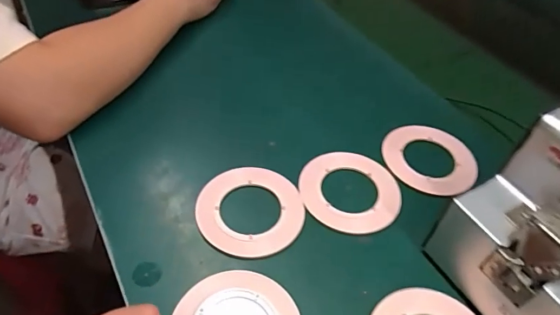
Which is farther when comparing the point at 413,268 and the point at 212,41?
the point at 212,41

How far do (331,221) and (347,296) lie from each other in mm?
74

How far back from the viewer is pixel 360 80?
0.654 meters

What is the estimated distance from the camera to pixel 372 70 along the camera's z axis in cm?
63.7

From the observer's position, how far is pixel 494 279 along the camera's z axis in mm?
319

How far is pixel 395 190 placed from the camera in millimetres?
430

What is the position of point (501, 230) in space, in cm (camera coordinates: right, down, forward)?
(16.8, 5.6, 31.4)

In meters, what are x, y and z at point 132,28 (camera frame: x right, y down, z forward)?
(-0.186, -0.162, 0.523)

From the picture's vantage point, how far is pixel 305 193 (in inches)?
16.49

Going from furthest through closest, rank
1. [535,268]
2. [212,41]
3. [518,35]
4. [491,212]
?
[518,35], [212,41], [491,212], [535,268]

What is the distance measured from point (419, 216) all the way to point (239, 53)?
14.70 inches

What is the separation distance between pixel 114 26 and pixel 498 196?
1.498 ft

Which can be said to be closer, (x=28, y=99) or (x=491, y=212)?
(x=491, y=212)

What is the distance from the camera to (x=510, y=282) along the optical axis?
305 millimetres

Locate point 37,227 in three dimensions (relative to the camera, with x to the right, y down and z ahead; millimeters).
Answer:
(-360, 103, 618)

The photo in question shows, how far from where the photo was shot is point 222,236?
380mm

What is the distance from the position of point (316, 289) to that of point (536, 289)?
0.543 feet

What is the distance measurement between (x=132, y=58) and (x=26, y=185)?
0.872 ft

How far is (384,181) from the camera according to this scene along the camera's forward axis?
438mm

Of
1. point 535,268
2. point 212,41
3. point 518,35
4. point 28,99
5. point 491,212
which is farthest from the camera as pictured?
point 518,35

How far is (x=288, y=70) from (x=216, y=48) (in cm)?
11.6

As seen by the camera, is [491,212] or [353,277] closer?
[491,212]

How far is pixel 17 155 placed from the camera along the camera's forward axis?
63.9cm
